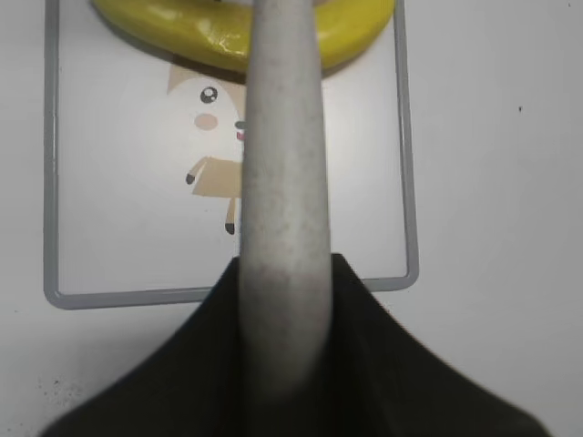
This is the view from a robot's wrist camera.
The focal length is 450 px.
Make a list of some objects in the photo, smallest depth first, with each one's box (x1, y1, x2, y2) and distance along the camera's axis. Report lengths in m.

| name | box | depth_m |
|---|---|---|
| yellow banana | [93, 0, 395, 73] | 0.252 |
| white cutting board | [58, 0, 407, 295] | 0.270 |

